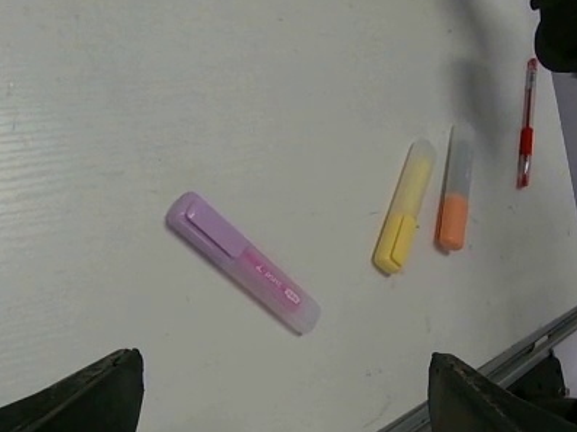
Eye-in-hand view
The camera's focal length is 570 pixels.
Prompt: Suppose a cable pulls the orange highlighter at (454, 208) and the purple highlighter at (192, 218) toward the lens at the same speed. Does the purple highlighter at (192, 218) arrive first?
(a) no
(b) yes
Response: b

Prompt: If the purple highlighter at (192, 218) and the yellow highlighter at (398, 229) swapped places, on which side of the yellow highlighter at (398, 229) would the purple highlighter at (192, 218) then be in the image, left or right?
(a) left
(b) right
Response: b

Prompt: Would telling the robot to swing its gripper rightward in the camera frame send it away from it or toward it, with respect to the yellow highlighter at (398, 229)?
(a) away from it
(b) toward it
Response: b

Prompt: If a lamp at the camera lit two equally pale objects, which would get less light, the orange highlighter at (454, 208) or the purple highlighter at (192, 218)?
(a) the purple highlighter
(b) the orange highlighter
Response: b

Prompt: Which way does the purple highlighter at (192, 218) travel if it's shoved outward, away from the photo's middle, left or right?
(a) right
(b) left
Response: b

